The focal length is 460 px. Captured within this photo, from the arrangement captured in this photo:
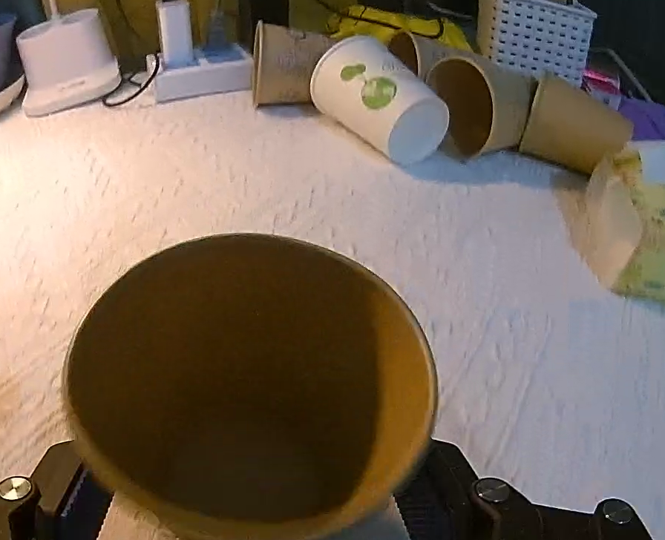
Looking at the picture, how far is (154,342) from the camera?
0.11 m

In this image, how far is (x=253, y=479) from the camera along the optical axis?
0.13m

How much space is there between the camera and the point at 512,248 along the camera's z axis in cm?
24.3

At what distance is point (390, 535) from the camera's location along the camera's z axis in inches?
5.24

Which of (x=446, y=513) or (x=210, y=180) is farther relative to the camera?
(x=210, y=180)

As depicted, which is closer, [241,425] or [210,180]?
[241,425]

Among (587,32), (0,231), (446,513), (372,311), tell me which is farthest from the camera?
(587,32)

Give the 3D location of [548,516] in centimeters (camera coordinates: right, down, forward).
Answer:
(4.6, 4.9, 7.6)

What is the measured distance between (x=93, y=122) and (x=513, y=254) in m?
0.33

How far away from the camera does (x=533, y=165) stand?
0.31m

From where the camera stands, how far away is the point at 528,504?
0.238 ft

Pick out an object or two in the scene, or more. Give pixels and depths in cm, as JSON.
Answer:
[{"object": "paper cup", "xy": [252, 385], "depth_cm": 13.3}]

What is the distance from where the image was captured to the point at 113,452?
87 mm

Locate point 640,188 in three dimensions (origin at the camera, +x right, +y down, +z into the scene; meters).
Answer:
(0.171, -0.044, 0.205)

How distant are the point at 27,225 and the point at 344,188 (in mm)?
195

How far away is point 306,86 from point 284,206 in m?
0.13

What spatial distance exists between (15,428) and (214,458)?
88 mm

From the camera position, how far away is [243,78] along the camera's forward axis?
14.83 inches
